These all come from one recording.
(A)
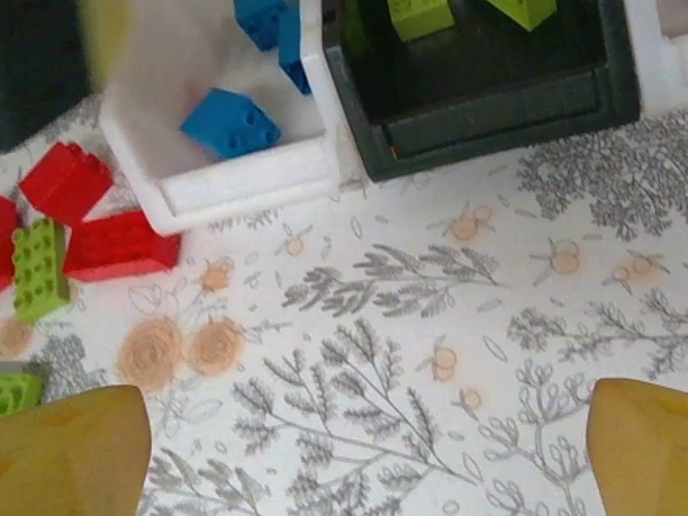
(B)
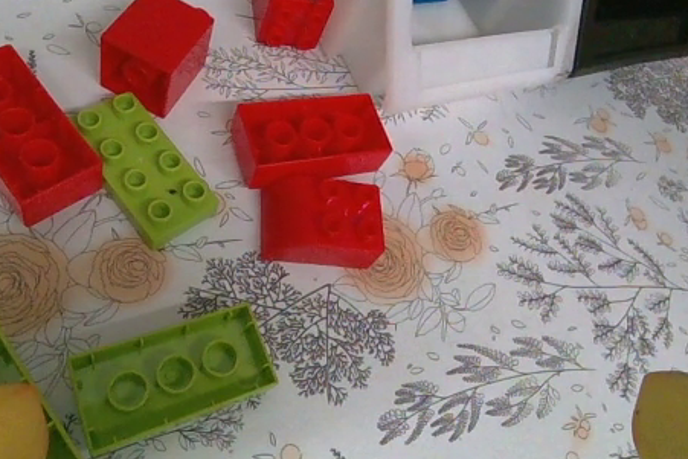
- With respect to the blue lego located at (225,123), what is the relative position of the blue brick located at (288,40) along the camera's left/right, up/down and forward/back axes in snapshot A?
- Right 3.4 cm, up 4.6 cm and forward 0.3 cm
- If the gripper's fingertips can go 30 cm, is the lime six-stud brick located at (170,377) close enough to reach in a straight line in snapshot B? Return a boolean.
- True
